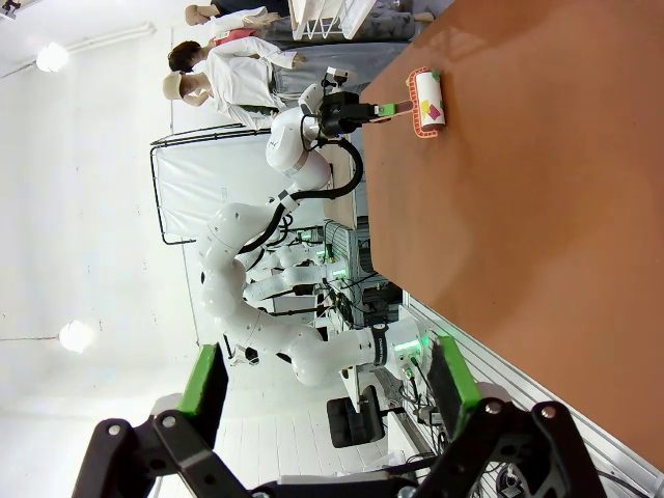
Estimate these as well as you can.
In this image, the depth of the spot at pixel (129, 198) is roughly 339.9 cm.
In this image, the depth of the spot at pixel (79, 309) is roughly 345.4 cm.
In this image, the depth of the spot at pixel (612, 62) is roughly 26.1 cm.
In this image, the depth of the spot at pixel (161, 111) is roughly 330.8 cm.
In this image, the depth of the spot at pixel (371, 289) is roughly 255.7 cm.
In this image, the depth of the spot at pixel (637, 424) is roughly 26.5 cm.
